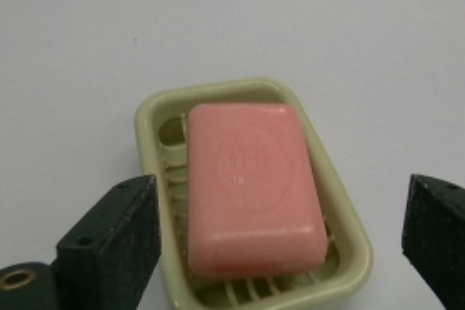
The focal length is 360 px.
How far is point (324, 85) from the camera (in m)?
0.245
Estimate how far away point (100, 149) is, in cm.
20.4
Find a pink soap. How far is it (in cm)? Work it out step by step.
Position in the image: (257, 224)
Edges: (189, 191), (314, 189)
Span in pixels = √((314 - 189)² + (191 - 189)²) = 125 px
True span ≈ 5.0 cm
Distance = focal length · true span / span in pixels = 360 · 5.0 / 125 = 14.4 cm
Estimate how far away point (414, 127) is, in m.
0.231
